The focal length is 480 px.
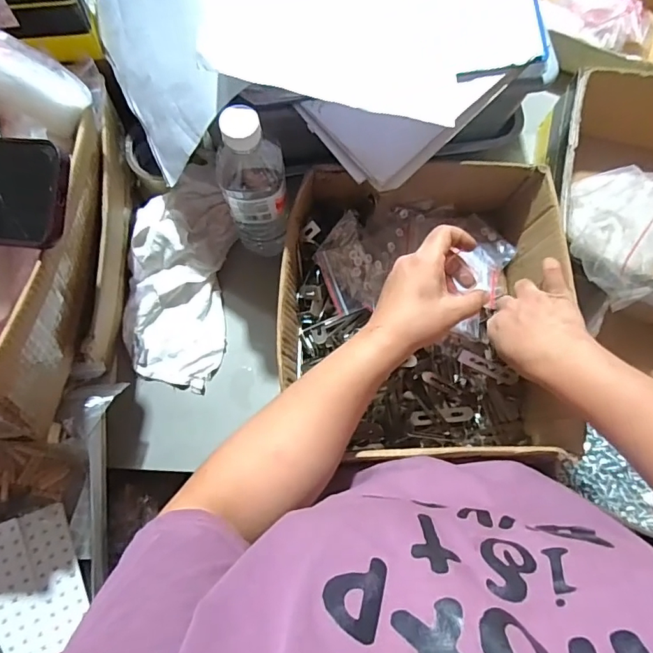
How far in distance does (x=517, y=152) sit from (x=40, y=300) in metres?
0.563

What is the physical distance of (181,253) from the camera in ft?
1.838

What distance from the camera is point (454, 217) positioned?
1.857ft

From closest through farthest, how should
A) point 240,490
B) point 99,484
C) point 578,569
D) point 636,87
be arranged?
point 578,569 → point 240,490 → point 99,484 → point 636,87

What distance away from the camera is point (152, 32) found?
0.448m

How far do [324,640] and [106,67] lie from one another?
55.6 cm

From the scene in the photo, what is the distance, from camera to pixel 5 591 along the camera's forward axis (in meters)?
0.432

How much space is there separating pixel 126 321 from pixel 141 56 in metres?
0.280

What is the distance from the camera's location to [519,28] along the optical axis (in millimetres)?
455

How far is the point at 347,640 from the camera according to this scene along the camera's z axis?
0.213 m

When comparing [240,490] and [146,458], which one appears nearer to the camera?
[240,490]

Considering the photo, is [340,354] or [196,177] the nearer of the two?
[340,354]

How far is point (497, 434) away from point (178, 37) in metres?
0.507

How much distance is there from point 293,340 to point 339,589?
0.946 ft

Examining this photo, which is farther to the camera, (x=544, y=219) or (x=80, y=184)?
(x=544, y=219)

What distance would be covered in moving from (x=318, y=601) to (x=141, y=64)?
496 mm

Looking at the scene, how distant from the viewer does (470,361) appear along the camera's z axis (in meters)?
0.527

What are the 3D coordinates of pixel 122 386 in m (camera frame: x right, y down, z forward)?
(-0.203, 0.059, 0.475)

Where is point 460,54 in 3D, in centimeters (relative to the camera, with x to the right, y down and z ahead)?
(12.8, -26.0, 45.7)

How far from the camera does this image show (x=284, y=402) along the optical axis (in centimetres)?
39.3

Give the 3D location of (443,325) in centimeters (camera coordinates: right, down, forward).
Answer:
(9.8, -0.1, 40.0)

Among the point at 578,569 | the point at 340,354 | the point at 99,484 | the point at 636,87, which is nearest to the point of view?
the point at 578,569

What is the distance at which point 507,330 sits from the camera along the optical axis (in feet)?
1.490
